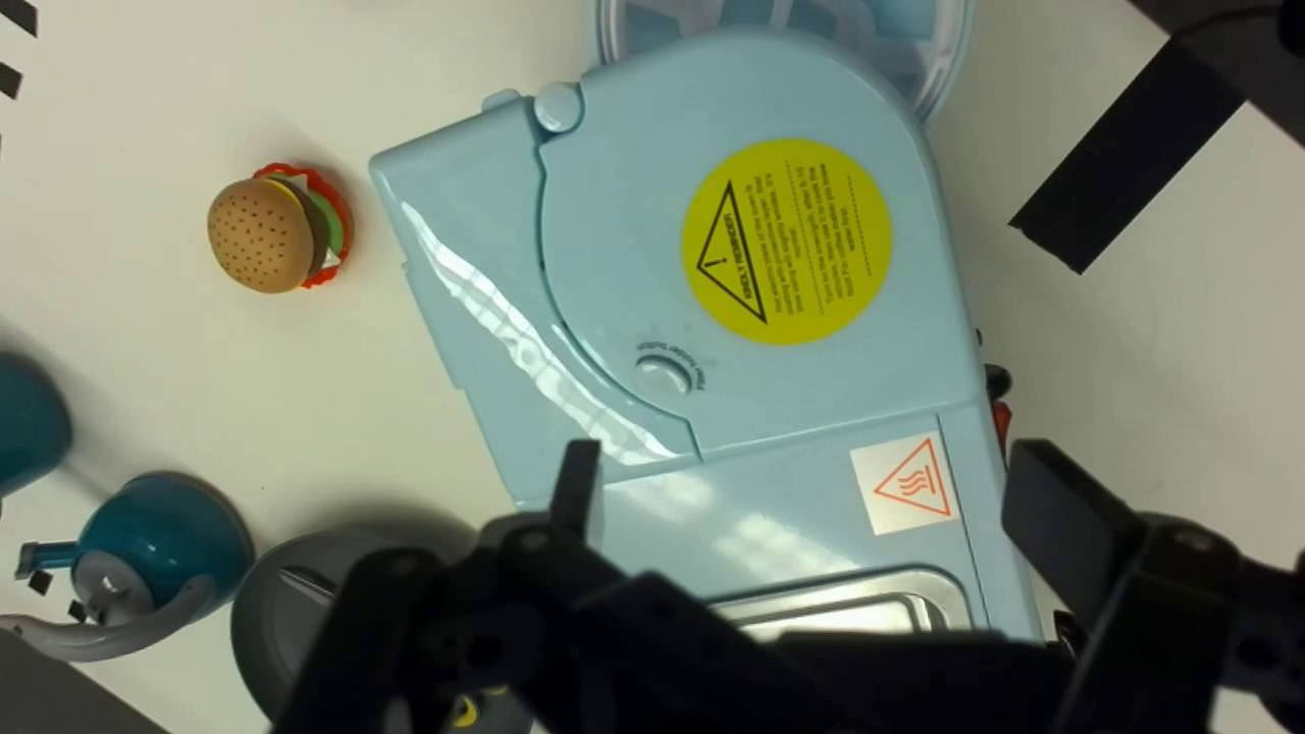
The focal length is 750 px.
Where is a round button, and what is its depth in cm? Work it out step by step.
Location: (664, 375)
Opposite edges: (636, 366), (691, 384)
Size in the image = √((691 - 636)² + (384 - 366)²) = 58 px
Physical size ≈ 2.0 cm
Distance = focal length × physical size / size in the image = 750 × 2.0 / 58 = 25.9 cm
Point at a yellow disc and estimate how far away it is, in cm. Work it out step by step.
Location: (786, 222)
Opposite edges: (683, 242), (891, 242)
Size in the image = 891 - 683 = 208 px
Physical size ≈ 6.5 cm
Distance = focal length × physical size / size in the image = 750 × 6.5 / 208 = 23.4 cm
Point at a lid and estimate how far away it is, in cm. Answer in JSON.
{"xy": [903, 34], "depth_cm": 23.6}
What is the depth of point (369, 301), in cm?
51.5
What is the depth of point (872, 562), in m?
0.278
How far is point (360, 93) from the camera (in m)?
0.460
